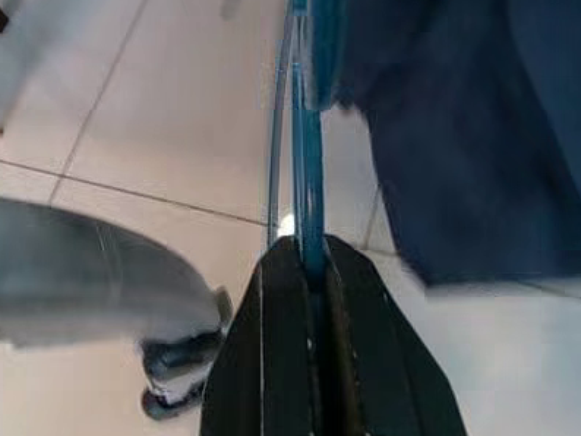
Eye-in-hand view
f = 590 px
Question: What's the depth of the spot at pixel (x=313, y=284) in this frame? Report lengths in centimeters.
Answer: 9.3 centimeters.

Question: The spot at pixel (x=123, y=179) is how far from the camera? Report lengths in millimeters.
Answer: 1002 millimeters.

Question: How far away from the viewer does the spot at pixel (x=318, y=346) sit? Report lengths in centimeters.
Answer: 8.8 centimeters.

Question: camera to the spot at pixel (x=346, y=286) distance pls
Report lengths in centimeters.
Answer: 8.6 centimeters.

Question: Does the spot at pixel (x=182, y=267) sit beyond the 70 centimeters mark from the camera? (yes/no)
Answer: No.

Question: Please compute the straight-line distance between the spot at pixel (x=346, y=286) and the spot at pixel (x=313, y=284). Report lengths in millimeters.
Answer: 9 millimeters.

